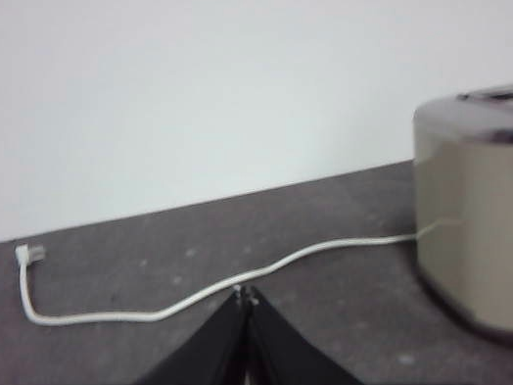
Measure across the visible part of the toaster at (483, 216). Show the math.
Actual size ≈ 20.6 cm
Opposite edges: (483, 90), (483, 329)
Size in the image = 329 - 90 = 239 px
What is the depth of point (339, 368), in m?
0.08
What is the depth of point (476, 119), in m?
0.32
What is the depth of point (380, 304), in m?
0.43
